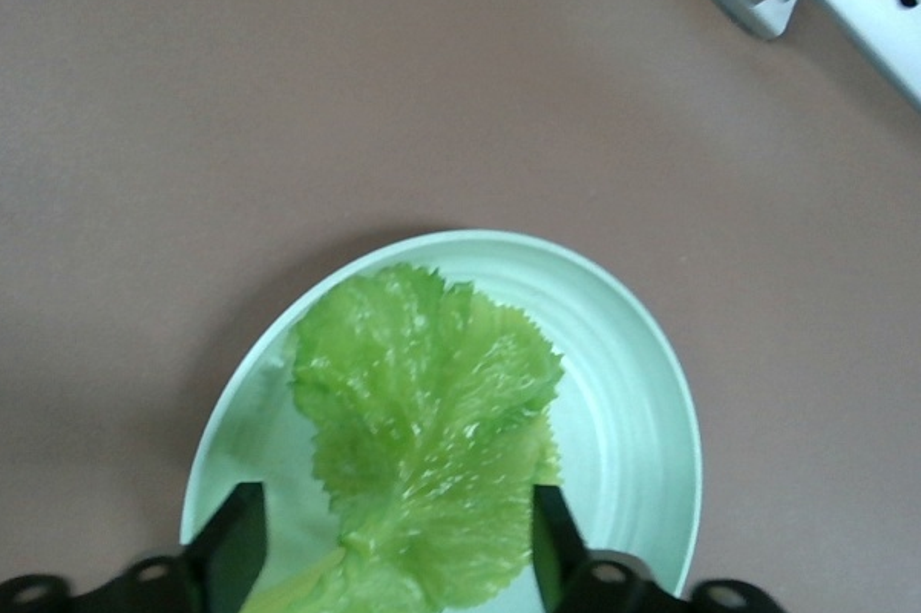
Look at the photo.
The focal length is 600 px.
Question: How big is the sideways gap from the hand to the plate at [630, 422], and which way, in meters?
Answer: 0.090 to the right

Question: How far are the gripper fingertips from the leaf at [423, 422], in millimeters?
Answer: 43

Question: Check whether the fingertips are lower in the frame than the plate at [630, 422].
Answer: yes

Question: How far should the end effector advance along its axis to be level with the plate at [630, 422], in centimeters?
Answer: 7.9

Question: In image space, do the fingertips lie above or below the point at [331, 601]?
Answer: above

